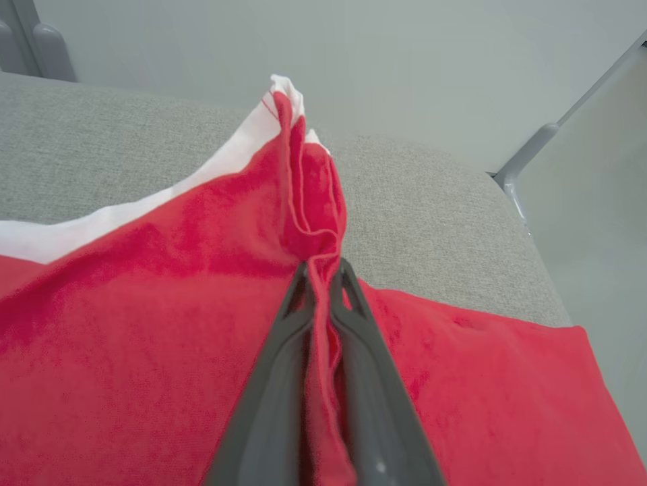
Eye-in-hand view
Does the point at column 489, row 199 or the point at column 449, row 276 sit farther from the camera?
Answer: The more distant is the point at column 489, row 199.
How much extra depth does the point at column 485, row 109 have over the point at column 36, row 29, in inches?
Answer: About 8.9 inches further away.
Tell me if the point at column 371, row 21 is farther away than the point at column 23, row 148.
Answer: yes
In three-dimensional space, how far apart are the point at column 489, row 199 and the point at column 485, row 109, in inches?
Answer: I'd say 17.6 inches.
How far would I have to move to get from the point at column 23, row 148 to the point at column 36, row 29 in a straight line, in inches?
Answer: It's about 17.1 inches.
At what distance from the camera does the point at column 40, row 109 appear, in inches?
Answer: Estimated at 8.6 inches.
